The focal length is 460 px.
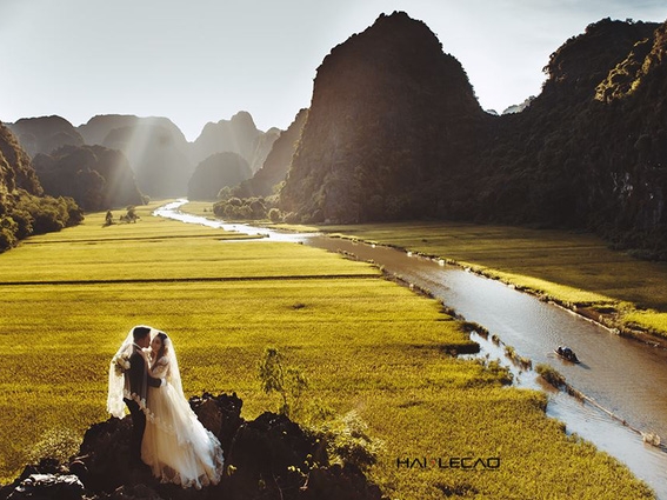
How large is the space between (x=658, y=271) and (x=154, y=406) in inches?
2242

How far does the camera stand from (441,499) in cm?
1399

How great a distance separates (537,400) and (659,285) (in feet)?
102

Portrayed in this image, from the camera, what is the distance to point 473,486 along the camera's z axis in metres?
14.6

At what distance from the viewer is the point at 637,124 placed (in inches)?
3120

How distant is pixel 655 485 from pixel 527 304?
1020 inches

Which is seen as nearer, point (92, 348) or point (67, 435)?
point (67, 435)

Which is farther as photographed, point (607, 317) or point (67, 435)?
point (607, 317)

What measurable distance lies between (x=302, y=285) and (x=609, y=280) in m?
30.7

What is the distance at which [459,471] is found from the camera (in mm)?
15410

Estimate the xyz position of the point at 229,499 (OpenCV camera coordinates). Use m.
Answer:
(-2.28, 5.49, 10.22)

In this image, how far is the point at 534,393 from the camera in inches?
855

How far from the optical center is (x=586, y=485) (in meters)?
14.8

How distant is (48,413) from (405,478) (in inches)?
589

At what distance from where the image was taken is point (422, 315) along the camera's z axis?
1375 inches

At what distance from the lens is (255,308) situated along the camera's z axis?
3807 cm

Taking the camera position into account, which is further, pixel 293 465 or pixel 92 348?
pixel 92 348

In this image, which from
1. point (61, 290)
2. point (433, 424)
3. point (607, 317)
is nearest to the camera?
point (433, 424)

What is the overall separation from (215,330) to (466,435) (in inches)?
772

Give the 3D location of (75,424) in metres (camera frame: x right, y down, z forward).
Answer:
(-10.31, 6.97, 18.64)

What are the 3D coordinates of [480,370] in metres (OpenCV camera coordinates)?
(7.76, 6.34, 24.47)

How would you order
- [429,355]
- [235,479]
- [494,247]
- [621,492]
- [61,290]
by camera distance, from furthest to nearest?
[494,247], [61,290], [429,355], [621,492], [235,479]

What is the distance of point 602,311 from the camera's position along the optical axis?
36.1 m
